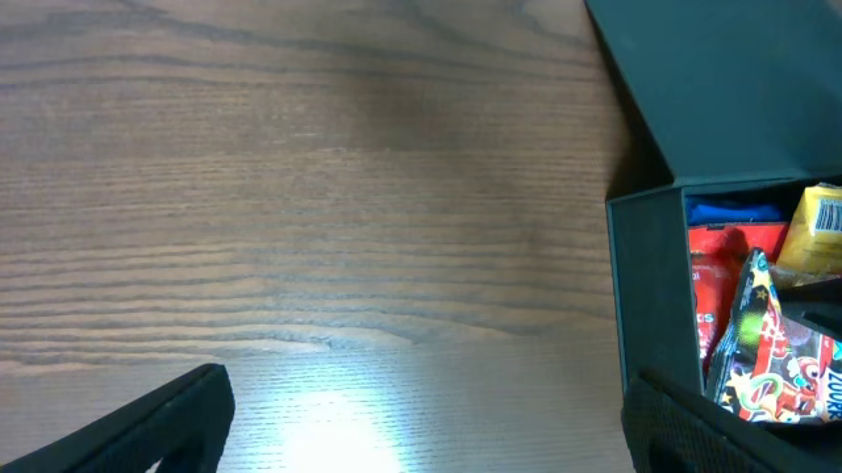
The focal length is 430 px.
Question: Left or right: which way must the jaws travel to line up with the yellow packet?
Answer: right

Question: Give me the range from the camera to the yellow packet. (Unit: m) A rough figure will do.
Answer: 0.27

